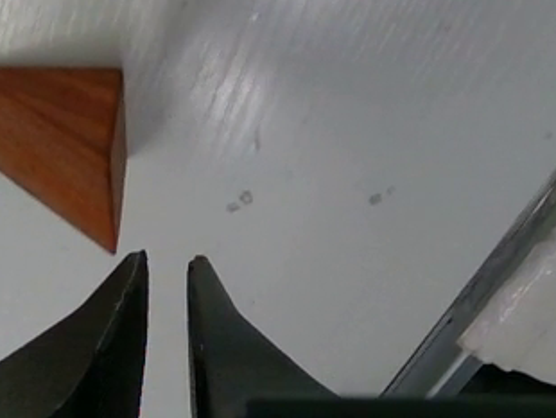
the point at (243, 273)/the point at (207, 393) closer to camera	The point at (207, 393).
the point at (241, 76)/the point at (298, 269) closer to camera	The point at (241, 76).
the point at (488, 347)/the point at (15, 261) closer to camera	The point at (15, 261).
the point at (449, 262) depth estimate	9.3 in.
